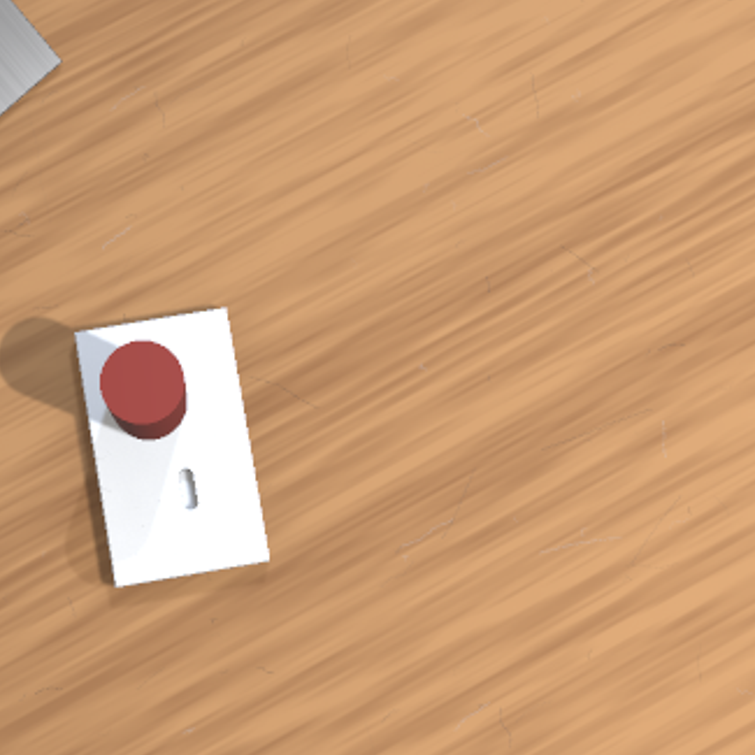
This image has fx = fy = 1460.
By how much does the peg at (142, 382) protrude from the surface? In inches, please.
1.8 in
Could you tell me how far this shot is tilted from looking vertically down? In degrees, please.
11°
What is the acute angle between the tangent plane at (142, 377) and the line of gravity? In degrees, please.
90°
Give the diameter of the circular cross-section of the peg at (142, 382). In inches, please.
1.1 in
